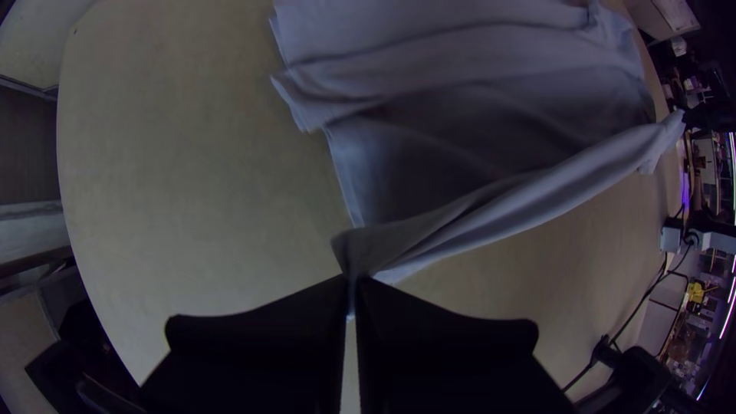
Along the camera's viewing axis, point <298, 169> is 17.9 centimeters out.
The scene depth at point <564, 97> is 18.1 centimeters.
From where the picture was taken, point <171, 277> is about 17.5 centimeters away.
Point <441, 31> sits 17.5 centimeters from the camera.
The distance from the camera to point <180, 289> is 17.7 centimeters.
The camera sees point <520, 301> at a depth of 20.4 centimeters.
A straight line from point <441, 31> to point <520, 301> would be 25.3 centimeters long.
The z-distance from the camera to point <285, 163> is 17.8 centimeters.
